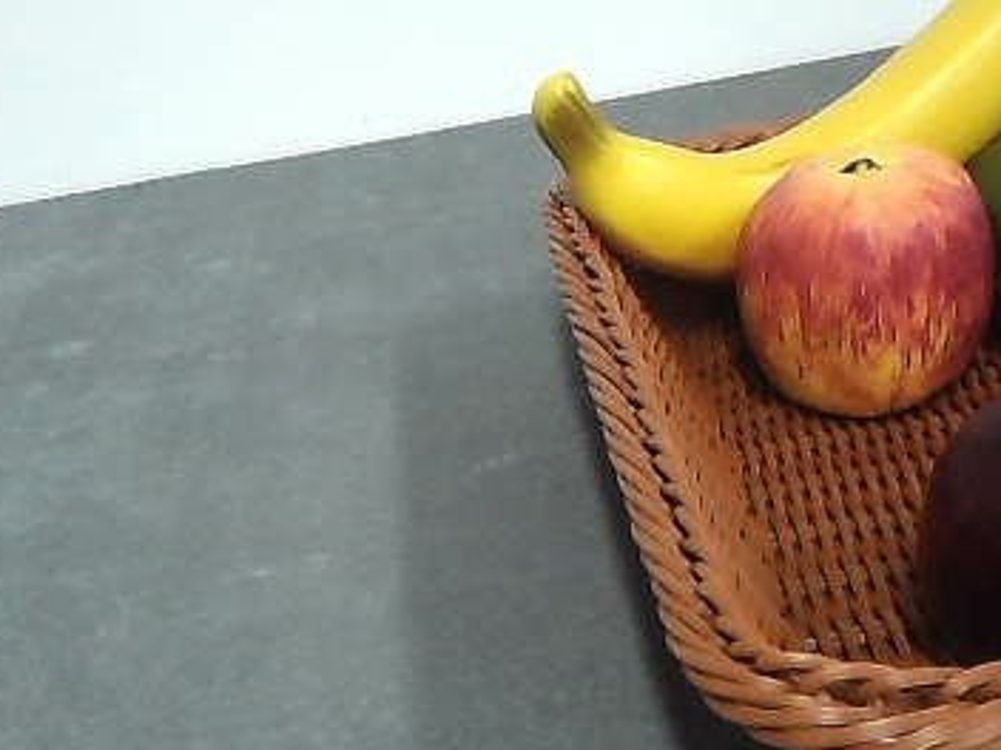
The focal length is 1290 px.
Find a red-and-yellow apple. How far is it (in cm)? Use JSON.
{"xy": [865, 251], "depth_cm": 33.7}
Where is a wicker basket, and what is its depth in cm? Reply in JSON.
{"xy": [772, 507], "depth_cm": 34.4}
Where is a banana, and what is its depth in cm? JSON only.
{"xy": [669, 203], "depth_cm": 39.2}
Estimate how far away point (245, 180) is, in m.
0.700
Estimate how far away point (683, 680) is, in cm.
30.9
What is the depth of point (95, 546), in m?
0.404
